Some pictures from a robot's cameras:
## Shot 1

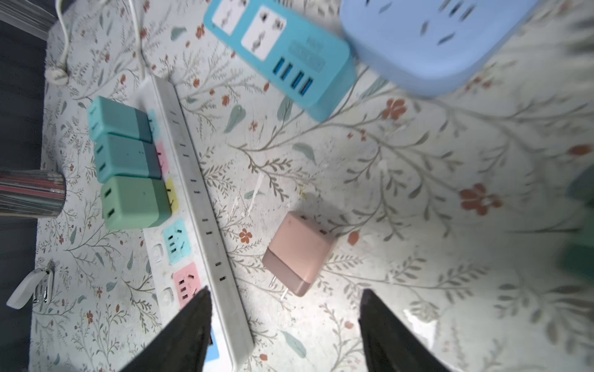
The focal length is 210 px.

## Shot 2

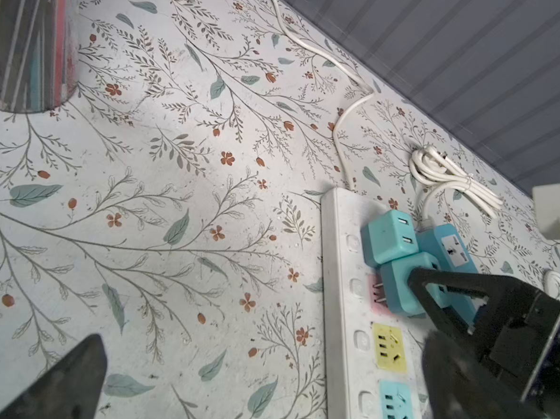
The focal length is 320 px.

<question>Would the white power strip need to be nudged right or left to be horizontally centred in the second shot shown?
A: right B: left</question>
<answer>B</answer>
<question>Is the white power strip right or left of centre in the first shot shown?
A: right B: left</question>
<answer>B</answer>
